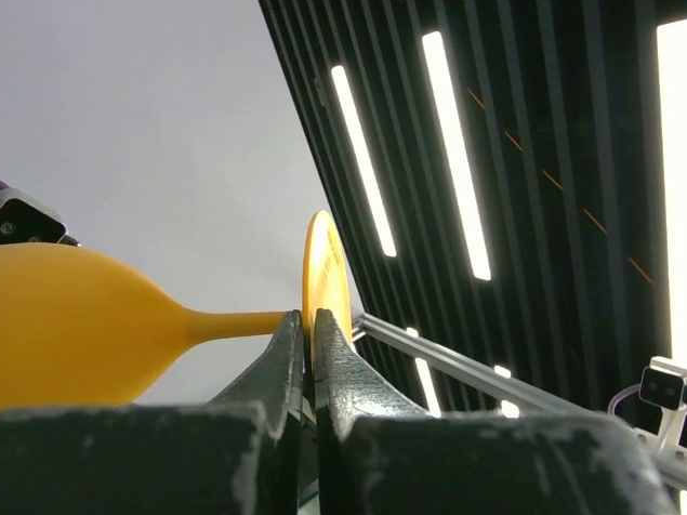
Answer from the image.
Input: Relative to the camera, is the surface at (303, 192) farther off than the surface at (342, 162)? Write 1 for yes and 0 for no.
Output: 0
Input: Relative to the camera, is the surface at (276, 228) farther off than the surface at (413, 322)? Write 1 for yes and 0 for no.
Output: 0
Input: Relative to the camera, is the surface at (226, 140) farther off than the surface at (352, 210)? Write 1 for yes and 0 for no.
Output: 0
Input: is the surface at (539, 280) closer than 4 metres to the camera
Write 1 for yes and 0 for no.
Output: 1
